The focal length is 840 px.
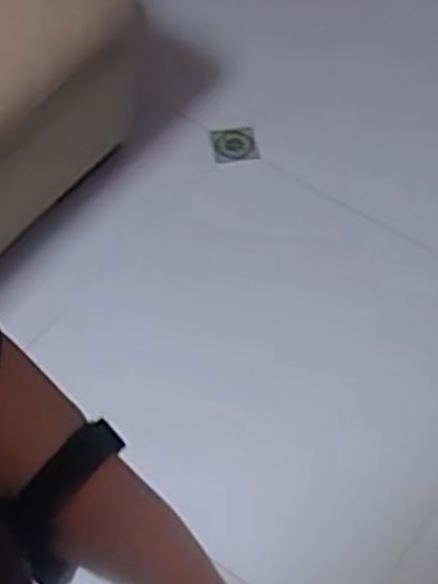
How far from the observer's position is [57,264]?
6.357 ft

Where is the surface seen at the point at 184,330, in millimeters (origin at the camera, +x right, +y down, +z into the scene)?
(-80, 93, 1965)

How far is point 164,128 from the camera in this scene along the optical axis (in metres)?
1.961

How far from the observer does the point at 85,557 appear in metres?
0.435

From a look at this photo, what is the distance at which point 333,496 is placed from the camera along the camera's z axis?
6.154 ft

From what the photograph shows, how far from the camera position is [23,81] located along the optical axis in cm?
161.2

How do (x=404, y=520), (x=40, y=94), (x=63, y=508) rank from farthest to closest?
(x=404, y=520)
(x=40, y=94)
(x=63, y=508)

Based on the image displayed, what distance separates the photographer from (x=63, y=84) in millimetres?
1621

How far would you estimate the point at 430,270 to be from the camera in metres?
1.850

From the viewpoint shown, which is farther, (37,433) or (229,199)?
(229,199)

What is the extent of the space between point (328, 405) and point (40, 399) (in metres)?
1.533

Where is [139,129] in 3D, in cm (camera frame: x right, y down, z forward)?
(-17.6, -35.0, 196.1)

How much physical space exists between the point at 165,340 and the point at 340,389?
0.421 meters

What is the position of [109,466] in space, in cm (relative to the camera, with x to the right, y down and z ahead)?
(-5.8, 9.2, 43.7)

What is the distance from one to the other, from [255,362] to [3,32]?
850 millimetres

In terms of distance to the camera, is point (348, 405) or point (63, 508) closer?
point (63, 508)

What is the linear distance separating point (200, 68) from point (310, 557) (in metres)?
1.104

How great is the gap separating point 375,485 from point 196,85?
0.968 metres

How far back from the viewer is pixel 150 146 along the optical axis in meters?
1.956

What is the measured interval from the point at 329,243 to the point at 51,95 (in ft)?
2.199

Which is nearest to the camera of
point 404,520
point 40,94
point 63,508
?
point 63,508

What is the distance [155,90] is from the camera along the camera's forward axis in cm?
193.3

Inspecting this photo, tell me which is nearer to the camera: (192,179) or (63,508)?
(63,508)
